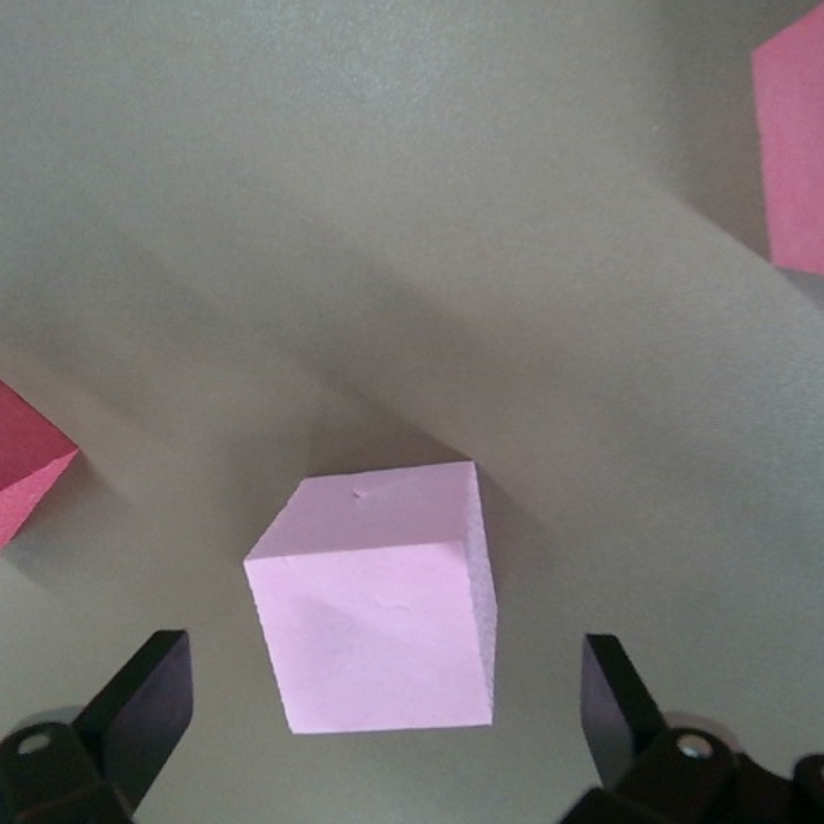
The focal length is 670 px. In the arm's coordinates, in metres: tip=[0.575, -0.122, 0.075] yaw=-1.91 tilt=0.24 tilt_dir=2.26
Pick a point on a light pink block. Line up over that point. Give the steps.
Light pink block: pixel (371, 570)
Where the gripper would land: (399, 622)
Offset right in the picture ≈ -0.008 m
Offset up in the picture ≈ 0.015 m
Picture right, in the arm's axes = (cos(yaw), sin(yaw)) = (cos(-1.91), sin(-1.91)) = (-0.333, -0.943)
Picture up, in the arm's axes = (-sin(yaw), cos(yaw)) = (0.943, -0.333)
Move = offset right * picture right + offset up * picture up = -0.008 * (-0.333, -0.943) + 0.015 * (0.943, -0.333) = (0.017, 0.003) m
Target = tip + move = (0.575, -0.122) + (0.017, 0.003) = (0.592, -0.119) m
Length of the move = sqrt(0.017^2 + 0.003^2) = 0.017 m
Already lined up (within 0.02 m)? 0.017 < 0.02, so yes
